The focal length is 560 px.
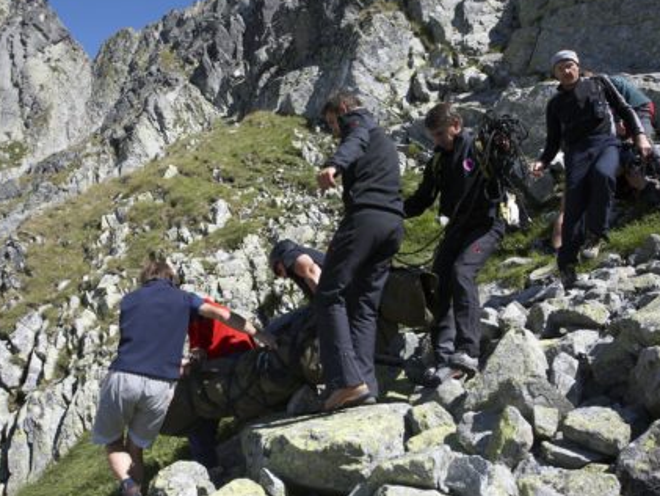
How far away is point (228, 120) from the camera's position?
154 feet

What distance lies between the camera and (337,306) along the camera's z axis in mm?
5301

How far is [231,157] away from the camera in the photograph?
1011 inches

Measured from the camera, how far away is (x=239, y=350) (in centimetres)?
662

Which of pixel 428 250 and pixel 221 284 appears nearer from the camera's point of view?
pixel 428 250

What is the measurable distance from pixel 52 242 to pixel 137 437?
1947cm

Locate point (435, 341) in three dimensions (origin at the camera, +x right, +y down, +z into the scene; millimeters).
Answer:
(1057, 938, 5624)

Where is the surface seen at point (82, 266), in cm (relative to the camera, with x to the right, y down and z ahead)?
(-918, 67, 2087)

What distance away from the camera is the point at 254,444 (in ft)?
17.1

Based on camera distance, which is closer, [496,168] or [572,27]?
[496,168]

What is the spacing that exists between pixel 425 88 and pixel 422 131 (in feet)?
16.8

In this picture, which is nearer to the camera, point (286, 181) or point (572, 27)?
point (572, 27)

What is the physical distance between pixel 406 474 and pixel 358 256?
219 centimetres

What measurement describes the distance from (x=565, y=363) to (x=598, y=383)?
311 mm

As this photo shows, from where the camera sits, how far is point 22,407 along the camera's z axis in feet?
48.9

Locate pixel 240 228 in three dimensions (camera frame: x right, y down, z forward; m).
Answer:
(-2.97, -0.65, 18.74)

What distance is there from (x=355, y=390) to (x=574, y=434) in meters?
1.99

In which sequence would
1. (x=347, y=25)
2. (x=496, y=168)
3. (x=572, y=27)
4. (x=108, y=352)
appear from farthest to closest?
(x=347, y=25) > (x=572, y=27) > (x=108, y=352) > (x=496, y=168)

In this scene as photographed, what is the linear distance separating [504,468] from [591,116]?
201 inches

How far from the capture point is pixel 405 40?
2905cm

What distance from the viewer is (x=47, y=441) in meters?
13.3

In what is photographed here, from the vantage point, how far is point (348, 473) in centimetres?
441

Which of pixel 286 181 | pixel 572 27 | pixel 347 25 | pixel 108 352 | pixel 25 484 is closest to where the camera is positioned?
pixel 25 484
